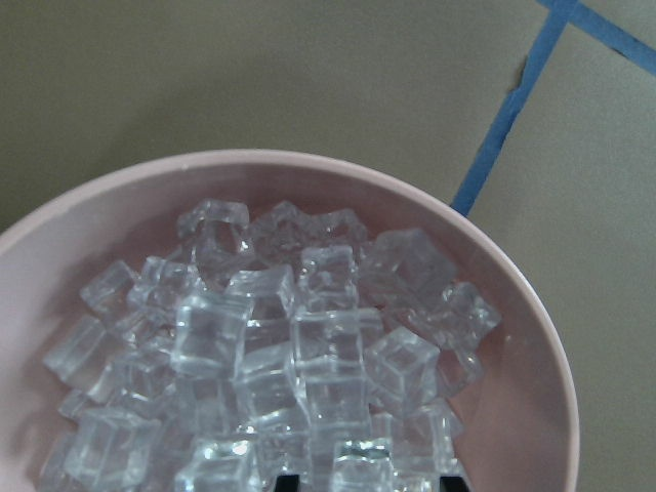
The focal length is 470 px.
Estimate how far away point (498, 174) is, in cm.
23.3
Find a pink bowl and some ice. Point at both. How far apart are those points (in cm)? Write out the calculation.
Pink bowl: pixel (518, 445), depth ~ 17.1 cm
Ice: pixel (110, 450), depth ~ 17.1 cm
Difference in the image plane ~ 14.7 cm
Depth difference = 17.1 - 17.1 = 0.0 cm
Total distance = sqrt(difference in the image plane**2 + depth difference**2) = sqrt(14.7**2 + 0.0**2) = 14.7 cm
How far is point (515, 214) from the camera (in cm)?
23.8
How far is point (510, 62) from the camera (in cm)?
22.5
